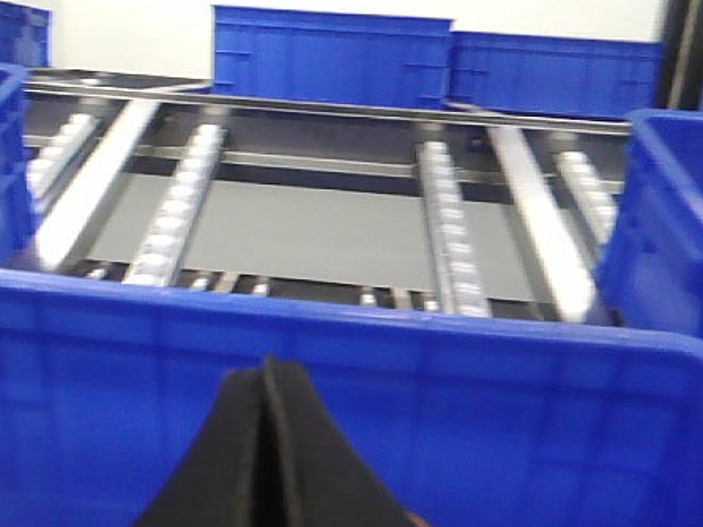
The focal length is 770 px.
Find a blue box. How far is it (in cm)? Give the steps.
Position in the image: (273, 52)
Edge pixels: (215, 51), (448, 65)
Span in pixels = √((448 - 215)² + (65 - 51)²) = 233 px
Physical span ≈ 37.5 cm
Depth = focal length × physical span / span in pixels = 770 × 37.5 / 233 = 123.9 cm
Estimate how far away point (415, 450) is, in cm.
41.3
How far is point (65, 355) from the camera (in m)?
0.41
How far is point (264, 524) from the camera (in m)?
0.10
